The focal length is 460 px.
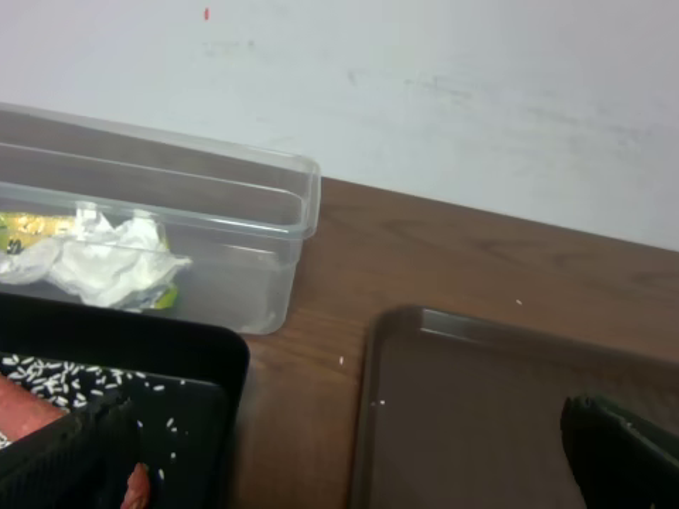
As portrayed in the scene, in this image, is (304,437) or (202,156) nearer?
(304,437)

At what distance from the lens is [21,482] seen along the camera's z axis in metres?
0.07

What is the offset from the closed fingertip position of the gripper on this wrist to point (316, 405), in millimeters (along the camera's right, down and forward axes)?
(-16, 64, 204)

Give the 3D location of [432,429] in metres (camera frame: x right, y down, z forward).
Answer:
(0.060, 0.114, 0.297)

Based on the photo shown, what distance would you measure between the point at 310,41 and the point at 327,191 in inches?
6.98

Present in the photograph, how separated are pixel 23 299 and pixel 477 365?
1.026 feet

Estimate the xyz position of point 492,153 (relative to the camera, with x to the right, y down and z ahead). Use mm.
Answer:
(198, -131, 589)

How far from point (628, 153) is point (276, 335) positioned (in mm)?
510

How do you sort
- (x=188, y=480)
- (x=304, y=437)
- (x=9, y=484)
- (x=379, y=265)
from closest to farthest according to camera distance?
(x=9, y=484), (x=188, y=480), (x=304, y=437), (x=379, y=265)

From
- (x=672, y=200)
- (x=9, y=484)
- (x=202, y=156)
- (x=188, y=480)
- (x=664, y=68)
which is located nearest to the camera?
(x=9, y=484)

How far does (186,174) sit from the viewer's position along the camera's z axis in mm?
399

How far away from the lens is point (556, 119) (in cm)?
56.0

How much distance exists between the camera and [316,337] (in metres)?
0.35

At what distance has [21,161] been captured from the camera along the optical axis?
39.3cm

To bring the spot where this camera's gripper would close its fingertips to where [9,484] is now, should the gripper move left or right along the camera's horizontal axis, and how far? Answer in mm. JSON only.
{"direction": "left", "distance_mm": 48}

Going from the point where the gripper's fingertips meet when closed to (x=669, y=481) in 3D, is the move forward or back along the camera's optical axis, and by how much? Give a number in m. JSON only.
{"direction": "back", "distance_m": 0.033}

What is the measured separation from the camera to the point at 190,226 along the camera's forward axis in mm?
296

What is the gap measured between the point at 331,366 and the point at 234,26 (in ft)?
1.39

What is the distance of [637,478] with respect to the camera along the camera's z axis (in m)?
0.07

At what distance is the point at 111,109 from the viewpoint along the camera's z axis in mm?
604

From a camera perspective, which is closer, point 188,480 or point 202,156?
point 188,480

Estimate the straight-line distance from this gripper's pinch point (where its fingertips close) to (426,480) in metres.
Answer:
0.20

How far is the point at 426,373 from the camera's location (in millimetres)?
338

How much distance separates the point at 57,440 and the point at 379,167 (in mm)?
565

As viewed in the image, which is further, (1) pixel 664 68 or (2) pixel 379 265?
(1) pixel 664 68

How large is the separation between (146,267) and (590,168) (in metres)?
0.54

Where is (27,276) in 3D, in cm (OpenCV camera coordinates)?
(-21.4, 1.5, 31.7)
